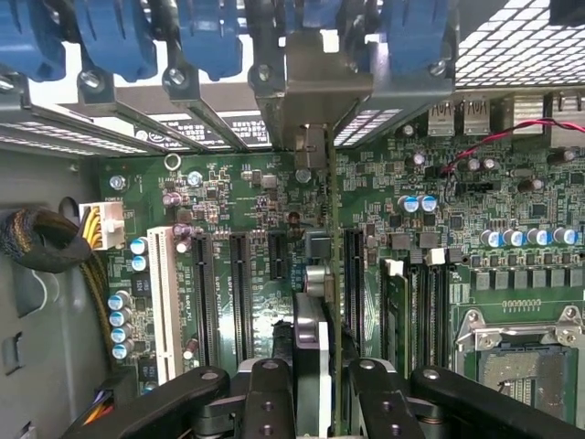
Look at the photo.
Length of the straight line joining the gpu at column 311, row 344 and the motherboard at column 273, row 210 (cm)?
They're about 9.6 centimeters apart.

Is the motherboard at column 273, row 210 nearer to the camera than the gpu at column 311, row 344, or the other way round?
The nearer one is the gpu.

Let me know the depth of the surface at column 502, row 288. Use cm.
Close to 19.4 centimeters.

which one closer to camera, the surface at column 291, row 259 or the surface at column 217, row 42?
The surface at column 217, row 42.

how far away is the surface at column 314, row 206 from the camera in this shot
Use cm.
19.5 centimeters or so.

